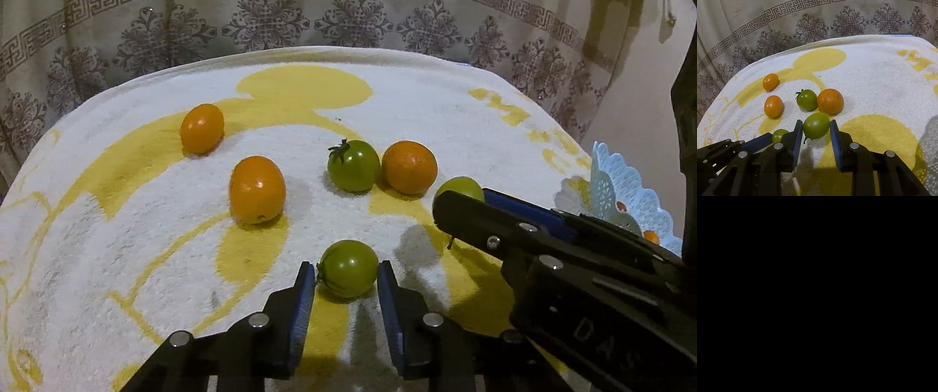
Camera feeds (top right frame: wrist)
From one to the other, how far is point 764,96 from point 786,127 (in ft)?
0.373

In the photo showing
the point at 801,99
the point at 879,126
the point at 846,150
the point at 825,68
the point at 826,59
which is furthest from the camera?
the point at 826,59

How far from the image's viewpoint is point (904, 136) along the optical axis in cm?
11.7

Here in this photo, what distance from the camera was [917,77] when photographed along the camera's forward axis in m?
0.160

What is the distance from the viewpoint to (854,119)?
16.3 cm

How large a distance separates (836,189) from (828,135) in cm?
7.5

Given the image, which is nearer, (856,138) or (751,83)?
(856,138)

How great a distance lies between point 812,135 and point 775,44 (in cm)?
47.0

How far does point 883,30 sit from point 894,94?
13.81 inches

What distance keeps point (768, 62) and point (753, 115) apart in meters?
0.231

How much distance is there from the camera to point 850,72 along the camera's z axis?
232 millimetres

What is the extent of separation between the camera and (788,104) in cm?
22.2

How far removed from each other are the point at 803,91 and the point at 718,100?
36.7cm

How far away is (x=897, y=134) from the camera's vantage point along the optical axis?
12.3 centimetres

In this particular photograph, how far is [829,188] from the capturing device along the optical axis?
108 mm

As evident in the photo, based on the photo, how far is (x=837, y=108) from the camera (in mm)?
168

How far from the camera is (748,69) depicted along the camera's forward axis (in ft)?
1.316

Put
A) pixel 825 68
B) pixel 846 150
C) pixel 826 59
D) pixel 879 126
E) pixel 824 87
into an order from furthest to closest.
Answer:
pixel 826 59
pixel 825 68
pixel 824 87
pixel 879 126
pixel 846 150

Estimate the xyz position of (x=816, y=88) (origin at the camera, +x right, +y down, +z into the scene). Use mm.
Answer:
(-2, -18, 228)

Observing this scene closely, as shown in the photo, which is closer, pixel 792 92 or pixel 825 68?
pixel 792 92

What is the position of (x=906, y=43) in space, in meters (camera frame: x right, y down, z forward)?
(0.246, -0.146, 0.234)

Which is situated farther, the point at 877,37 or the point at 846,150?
the point at 877,37

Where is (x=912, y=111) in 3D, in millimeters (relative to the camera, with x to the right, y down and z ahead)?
(138, 21, 132)
